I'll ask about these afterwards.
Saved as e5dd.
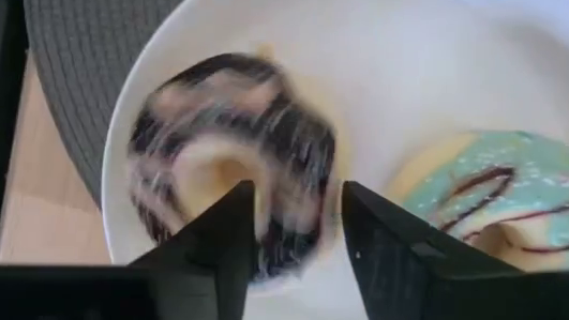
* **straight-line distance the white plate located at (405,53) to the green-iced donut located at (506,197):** 6.2 centimeters
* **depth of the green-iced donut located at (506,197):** 11.4 centimeters
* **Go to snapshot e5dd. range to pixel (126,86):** 12.2 centimeters
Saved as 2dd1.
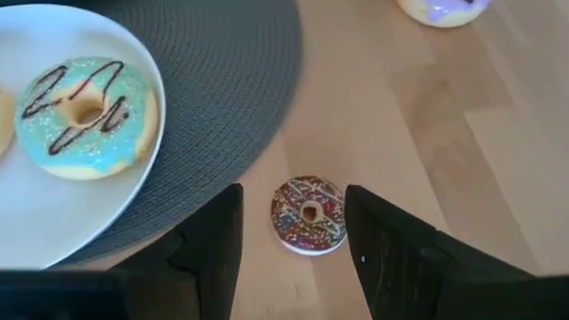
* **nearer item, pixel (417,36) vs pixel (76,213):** pixel (76,213)
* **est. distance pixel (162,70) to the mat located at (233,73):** 5.5 centimeters
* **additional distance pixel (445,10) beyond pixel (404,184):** 4.0 centimeters
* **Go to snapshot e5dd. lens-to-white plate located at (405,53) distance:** 13.6 centimeters
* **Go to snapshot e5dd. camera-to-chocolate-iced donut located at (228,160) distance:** 11.1 centimeters
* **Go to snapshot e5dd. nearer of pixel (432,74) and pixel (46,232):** pixel (432,74)
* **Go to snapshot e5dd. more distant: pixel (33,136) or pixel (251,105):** pixel (33,136)
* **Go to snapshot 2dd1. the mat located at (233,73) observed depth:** 26.4 centimeters
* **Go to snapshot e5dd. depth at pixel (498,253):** 12.9 centimeters
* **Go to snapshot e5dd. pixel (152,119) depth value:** 10.9 centimeters
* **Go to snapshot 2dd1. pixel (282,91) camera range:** 26.2 centimeters
